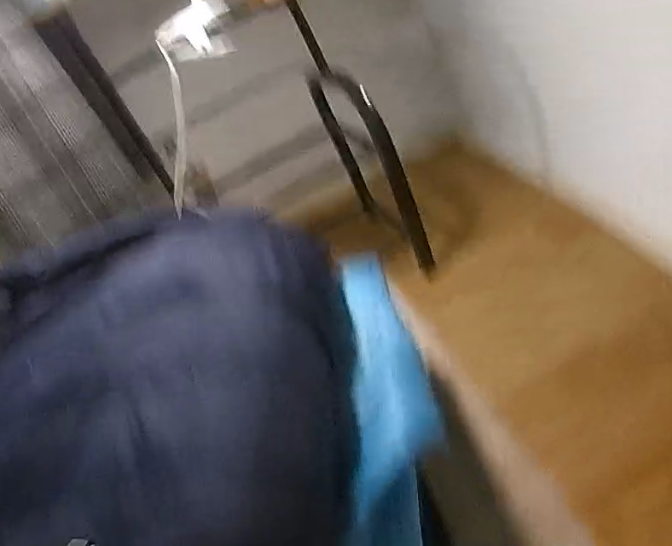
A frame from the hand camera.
point <300, 42> observed depth (centimetres)	121
range point <72, 445> to point <257, 258> (centimetres)	12
farther from lens, point <72, 445> or point <373, 87>	point <373, 87>
point <371, 295> depth estimate (centimetres)	27
point <257, 258> depth estimate (centimetres)	25
point <530, 235> range from camera (centimetres)	97
